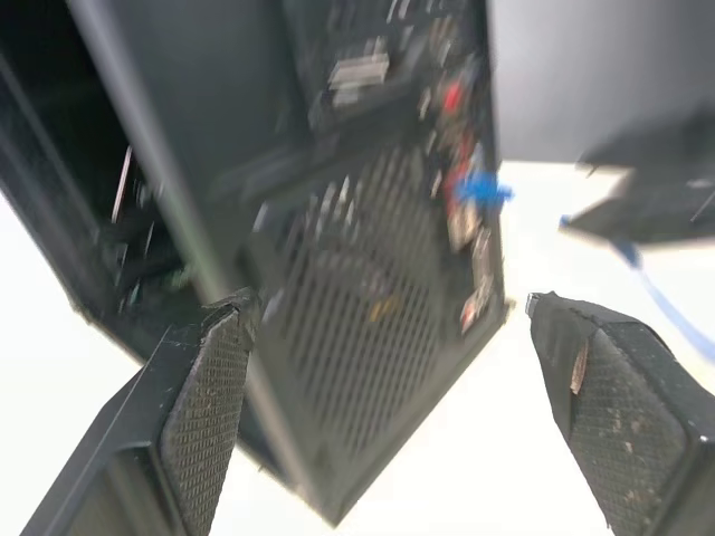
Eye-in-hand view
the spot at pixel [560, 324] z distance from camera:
87 mm
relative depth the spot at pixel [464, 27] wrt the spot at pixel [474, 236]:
-52 mm
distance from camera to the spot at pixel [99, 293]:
355 mm
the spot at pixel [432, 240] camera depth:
232 mm
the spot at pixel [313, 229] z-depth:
169 mm
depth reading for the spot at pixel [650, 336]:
70 mm
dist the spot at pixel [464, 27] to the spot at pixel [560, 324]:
180 mm
